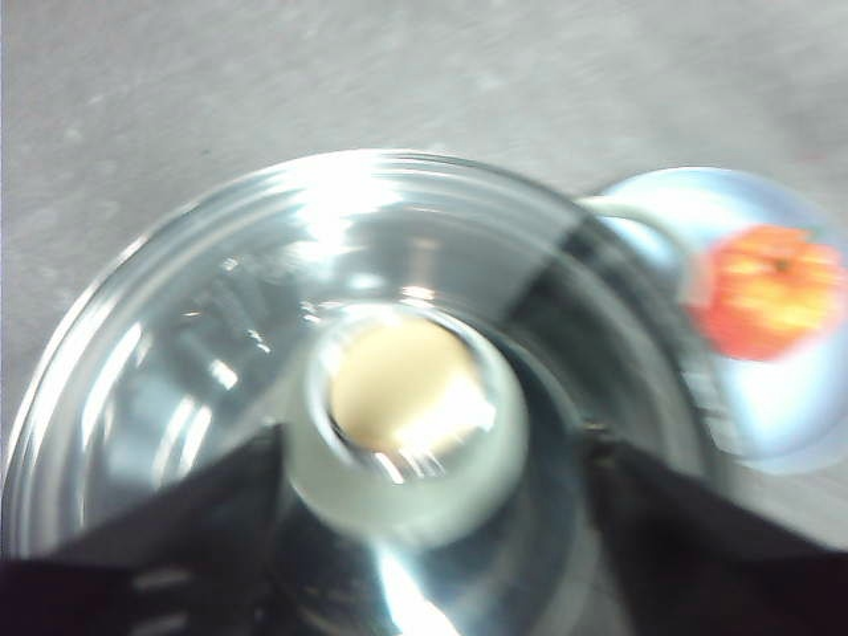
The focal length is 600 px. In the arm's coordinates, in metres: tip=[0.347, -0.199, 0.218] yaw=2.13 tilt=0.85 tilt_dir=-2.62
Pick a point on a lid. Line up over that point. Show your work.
Lid: pixel (431, 317)
Going straight down, the gripper lands at: (431, 458)
Offset right in the image ≈ 0.000 m
Offset up in the image ≈ 0.038 m
Image right, in the arm's axes = (cos(yaw), sin(yaw)) = (cos(2.13), sin(2.13)) = (-0.531, 0.848)
Image up, in the arm's axes = (-sin(yaw), cos(yaw)) = (-0.848, -0.531)
Move = offset right * image right + offset up * image up = 0.000 * (-0.531, 0.848) + 0.038 * (-0.848, -0.531) = (-0.032, -0.020) m
Goal = tip + move = (0.347, -0.199) + (-0.032, -0.020) = (0.315, -0.219) m
Length of the move = sqrt((-0.032)^2 + (-0.020)^2) = 0.038 m
Lined up before moving (within 0.02 m)? 0.038 >= 0.02, so no
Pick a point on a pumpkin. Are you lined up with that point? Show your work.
Pumpkin: pixel (775, 292)
Going straight down, the gripper lands at: (431, 458)
Offset right in the image ≈ 0.196 m
Offset up in the image ≈ 0.131 m
Image right, in the arm's axes = (cos(yaw), sin(yaw)) = (cos(2.13), sin(2.13)) = (-0.531, 0.848)
Image up, in the arm's axes = (-sin(yaw), cos(yaw)) = (-0.848, -0.531)
Move = offset right * image right + offset up * image up = 0.196 * (-0.531, 0.848) + 0.131 * (-0.848, -0.531) = (-0.215, 0.097) m
Goal = tip + move = (0.347, -0.199) + (-0.215, 0.097) = (0.132, -0.102) m
Length of the move = sqrt((-0.215)^2 + 0.097^2) = 0.236 m
Lined up (within 0.02 m)? 0.236 >= 0.02, so no
